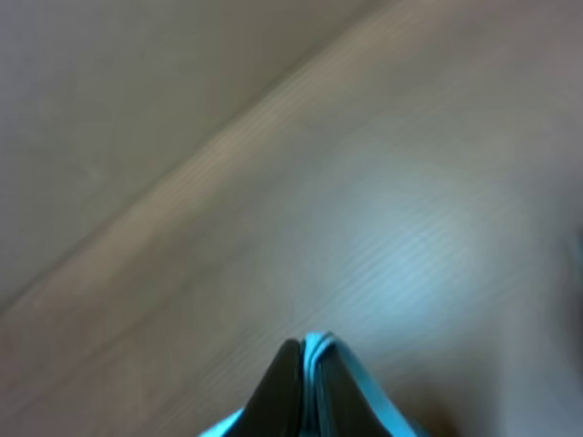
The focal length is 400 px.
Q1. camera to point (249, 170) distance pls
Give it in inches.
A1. 21.1 inches.

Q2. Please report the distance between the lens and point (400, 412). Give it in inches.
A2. 16.0 inches.

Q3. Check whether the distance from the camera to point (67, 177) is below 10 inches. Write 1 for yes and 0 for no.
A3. 0

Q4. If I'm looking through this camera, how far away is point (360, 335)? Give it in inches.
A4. 17.3 inches.

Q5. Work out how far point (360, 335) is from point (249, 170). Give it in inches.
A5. 10.1 inches.

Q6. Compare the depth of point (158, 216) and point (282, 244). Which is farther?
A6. Point (158, 216).

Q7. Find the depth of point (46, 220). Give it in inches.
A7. 22.0 inches.

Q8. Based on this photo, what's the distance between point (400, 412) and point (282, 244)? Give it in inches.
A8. 9.0 inches.

